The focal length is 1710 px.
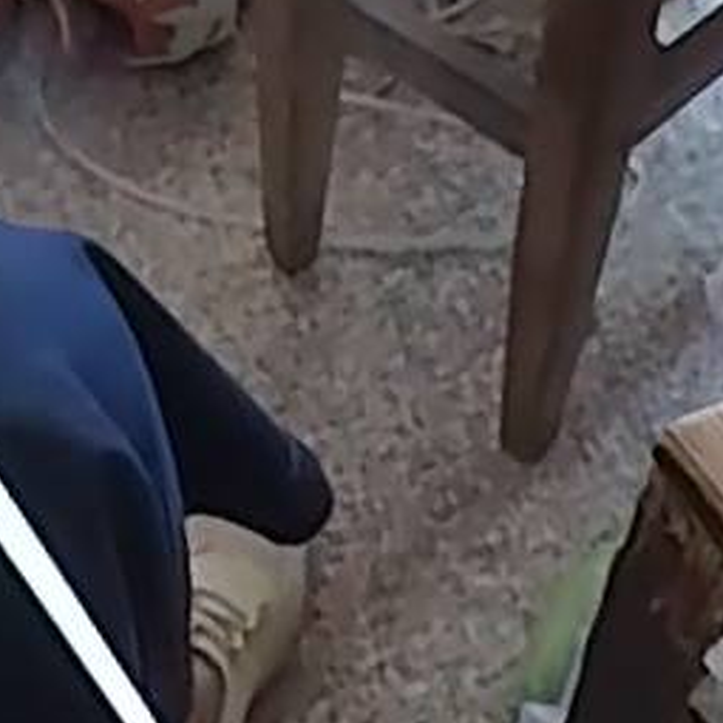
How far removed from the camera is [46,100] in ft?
3.883

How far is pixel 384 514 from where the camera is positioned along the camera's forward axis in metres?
0.970

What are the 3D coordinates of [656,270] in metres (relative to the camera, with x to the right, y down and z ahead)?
(0.186, -0.058, 1.079)

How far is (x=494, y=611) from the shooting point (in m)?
0.930

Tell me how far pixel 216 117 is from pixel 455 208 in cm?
17.9

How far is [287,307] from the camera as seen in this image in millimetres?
1052

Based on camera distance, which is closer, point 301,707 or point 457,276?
point 301,707

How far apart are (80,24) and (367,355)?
0.313 m

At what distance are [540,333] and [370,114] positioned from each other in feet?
1.010

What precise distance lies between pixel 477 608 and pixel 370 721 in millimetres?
85

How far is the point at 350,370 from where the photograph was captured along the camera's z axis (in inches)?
40.50

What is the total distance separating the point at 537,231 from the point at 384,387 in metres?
0.218

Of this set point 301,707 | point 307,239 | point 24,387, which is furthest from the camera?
point 307,239

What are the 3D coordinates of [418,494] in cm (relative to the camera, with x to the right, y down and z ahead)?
(3.2, 7.5, 97.9)

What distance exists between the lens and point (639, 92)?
784mm

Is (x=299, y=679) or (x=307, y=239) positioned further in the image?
(x=307, y=239)

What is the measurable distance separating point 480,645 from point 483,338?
0.209 meters

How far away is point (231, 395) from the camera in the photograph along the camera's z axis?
0.611m

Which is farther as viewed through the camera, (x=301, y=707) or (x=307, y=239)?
(x=307, y=239)

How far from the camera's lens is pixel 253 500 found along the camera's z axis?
64.9cm

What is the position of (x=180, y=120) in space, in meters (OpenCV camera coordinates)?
(-0.123, -0.164, 1.149)

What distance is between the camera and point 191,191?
3.669 feet

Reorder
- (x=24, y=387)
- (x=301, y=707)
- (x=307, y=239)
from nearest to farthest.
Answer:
(x=24, y=387) → (x=301, y=707) → (x=307, y=239)
